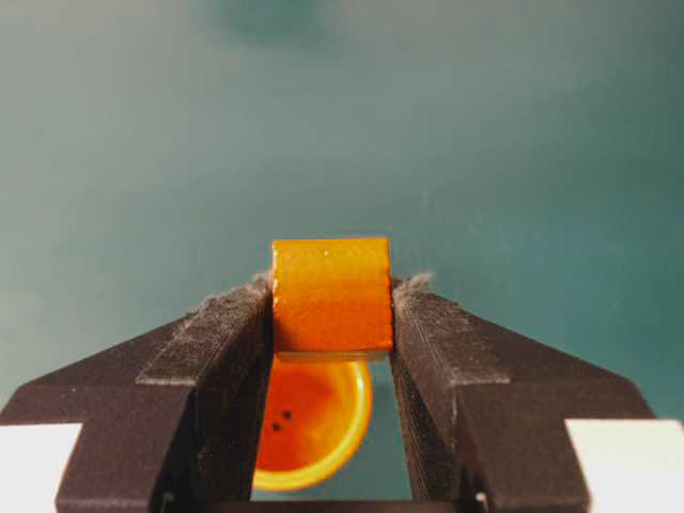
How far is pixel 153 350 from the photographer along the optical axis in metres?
0.10

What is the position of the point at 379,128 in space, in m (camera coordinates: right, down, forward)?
(0.021, -0.069, 0.346)

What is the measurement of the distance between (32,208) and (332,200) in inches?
5.36

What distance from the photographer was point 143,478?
0.236 ft

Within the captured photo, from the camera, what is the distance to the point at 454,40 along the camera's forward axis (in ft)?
1.23

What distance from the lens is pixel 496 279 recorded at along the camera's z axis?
316mm

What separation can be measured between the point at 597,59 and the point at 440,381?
1.096 ft

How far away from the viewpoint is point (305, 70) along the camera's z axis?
0.36 metres

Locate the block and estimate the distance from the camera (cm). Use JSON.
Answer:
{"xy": [329, 296], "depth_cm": 14.7}

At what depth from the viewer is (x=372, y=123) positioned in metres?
0.35

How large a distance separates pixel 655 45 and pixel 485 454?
1.235 feet

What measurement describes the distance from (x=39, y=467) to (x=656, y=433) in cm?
6.8

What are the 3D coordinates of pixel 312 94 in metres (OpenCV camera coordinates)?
(-0.013, -0.087, 0.352)

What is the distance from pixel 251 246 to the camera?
0.31 m

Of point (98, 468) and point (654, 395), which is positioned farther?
point (654, 395)

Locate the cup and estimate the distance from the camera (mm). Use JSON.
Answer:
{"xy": [311, 422], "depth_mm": 276}

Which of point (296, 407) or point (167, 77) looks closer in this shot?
point (296, 407)

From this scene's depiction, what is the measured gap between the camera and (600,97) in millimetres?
366

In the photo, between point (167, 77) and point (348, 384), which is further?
point (167, 77)
